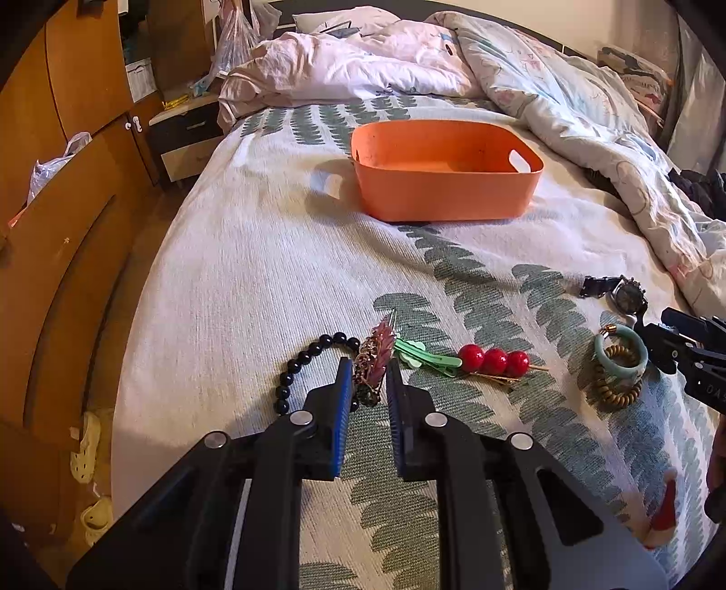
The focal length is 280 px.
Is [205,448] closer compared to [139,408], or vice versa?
[205,448]

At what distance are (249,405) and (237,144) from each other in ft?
1.61

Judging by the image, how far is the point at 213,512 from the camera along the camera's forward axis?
0.131 ft

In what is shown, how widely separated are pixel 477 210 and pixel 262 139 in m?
0.39

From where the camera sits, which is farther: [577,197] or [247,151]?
[247,151]

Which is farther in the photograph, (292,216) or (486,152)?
(486,152)

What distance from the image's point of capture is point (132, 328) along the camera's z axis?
0.22m

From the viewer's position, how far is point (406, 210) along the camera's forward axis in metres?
0.26

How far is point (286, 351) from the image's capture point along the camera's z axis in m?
0.18

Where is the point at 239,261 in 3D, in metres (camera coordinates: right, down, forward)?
(-0.111, -0.031, 0.232)

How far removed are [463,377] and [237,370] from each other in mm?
155

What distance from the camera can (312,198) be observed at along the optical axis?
0.28m

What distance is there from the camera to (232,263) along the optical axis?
23.0 centimetres

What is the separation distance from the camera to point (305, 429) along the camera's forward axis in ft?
0.23

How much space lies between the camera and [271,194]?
29.2 centimetres

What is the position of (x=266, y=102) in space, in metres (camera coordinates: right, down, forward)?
(-0.250, -0.489, 0.556)

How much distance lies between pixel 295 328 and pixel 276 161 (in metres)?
0.27
